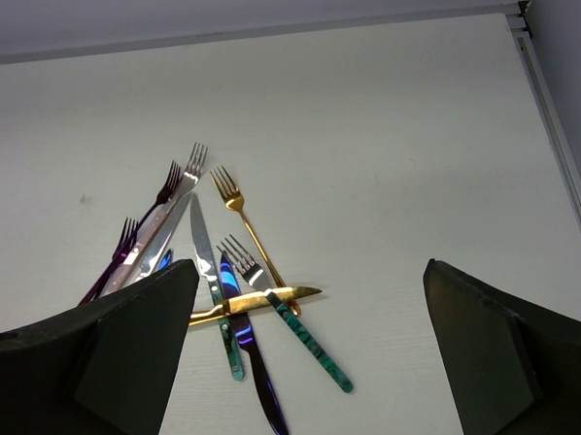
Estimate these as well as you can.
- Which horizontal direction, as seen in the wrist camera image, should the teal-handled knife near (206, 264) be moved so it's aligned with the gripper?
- Right
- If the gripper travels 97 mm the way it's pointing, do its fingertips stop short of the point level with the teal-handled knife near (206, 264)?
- Yes
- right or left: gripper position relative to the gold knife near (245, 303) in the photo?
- Right
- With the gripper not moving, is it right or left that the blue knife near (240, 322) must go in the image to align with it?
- Right
